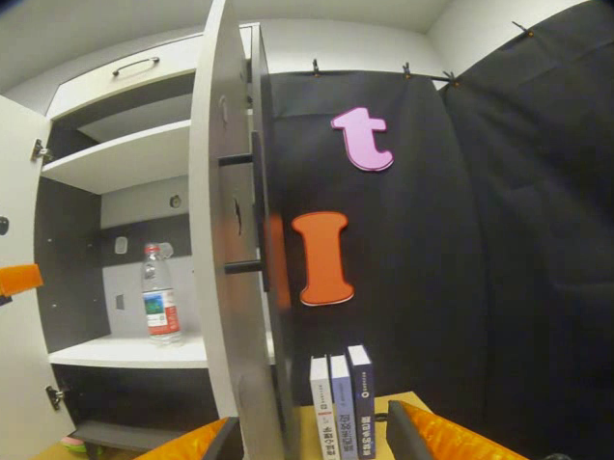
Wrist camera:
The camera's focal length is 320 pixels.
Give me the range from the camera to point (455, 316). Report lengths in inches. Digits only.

37

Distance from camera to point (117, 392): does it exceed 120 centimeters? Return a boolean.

False

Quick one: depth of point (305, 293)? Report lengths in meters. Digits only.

0.94

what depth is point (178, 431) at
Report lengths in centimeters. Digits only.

49

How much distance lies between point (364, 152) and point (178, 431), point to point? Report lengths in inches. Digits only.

42

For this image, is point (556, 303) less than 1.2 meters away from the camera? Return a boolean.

True

